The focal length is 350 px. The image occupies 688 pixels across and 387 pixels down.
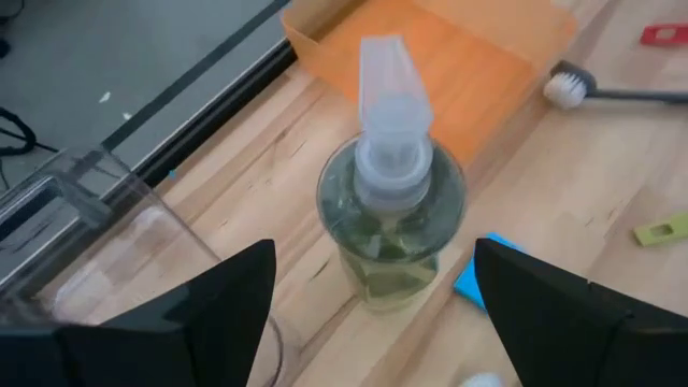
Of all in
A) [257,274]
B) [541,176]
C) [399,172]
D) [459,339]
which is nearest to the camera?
[257,274]

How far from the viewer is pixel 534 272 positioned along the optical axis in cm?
8.0

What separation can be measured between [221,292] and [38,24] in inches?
97.77

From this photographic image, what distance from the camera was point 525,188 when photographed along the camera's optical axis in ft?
1.12

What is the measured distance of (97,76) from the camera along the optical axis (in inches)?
63.07

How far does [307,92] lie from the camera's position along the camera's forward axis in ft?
1.35

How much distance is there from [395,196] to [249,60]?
1631 millimetres

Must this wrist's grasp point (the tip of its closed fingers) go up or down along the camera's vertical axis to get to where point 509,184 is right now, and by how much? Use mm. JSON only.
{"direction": "up", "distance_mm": 31}

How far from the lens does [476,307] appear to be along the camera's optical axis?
0.997ft

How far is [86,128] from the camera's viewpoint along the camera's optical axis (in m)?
1.49

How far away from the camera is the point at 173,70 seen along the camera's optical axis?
1584mm

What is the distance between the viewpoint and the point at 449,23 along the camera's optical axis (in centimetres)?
43.4

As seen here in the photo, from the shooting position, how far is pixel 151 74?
5.197ft

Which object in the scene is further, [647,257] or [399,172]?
[647,257]

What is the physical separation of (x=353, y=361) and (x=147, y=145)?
1450mm

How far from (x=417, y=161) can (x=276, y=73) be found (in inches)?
13.64

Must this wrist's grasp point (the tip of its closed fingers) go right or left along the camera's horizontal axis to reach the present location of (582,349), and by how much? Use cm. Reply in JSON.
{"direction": "right", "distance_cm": 3.4}

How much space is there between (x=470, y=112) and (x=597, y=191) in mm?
147

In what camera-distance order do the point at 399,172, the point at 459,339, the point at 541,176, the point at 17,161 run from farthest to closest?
the point at 17,161 → the point at 541,176 → the point at 459,339 → the point at 399,172

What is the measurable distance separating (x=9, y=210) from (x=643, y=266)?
0.54 meters

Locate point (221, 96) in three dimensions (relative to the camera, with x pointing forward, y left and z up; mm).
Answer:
(398, 143, 115)

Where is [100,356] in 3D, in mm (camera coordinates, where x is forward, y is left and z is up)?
(40, 29, -19)

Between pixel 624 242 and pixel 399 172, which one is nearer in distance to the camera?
pixel 399 172

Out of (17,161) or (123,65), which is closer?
(17,161)

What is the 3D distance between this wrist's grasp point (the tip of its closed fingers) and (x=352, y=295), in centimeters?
21.9

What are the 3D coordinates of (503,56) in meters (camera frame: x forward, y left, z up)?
(0.407, -0.185, 0.165)

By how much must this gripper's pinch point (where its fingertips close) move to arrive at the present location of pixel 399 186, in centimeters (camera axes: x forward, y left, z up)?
(1.8, -0.9, 2.3)
